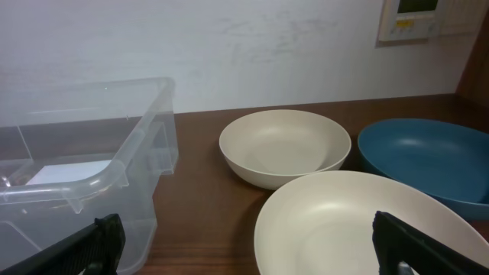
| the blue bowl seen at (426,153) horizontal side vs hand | right |
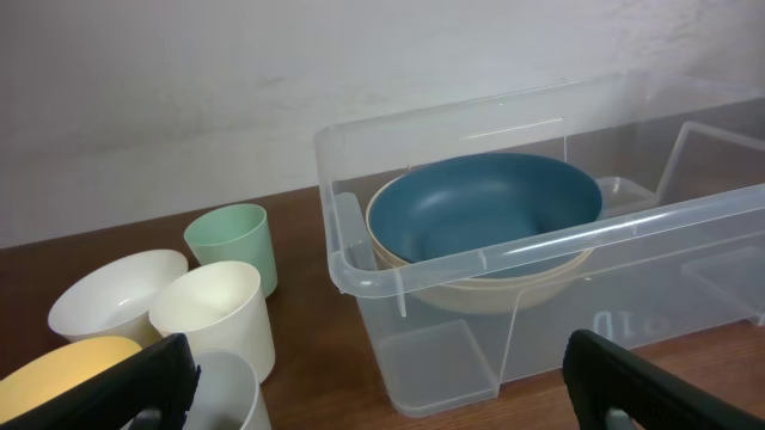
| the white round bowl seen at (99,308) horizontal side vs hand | left |
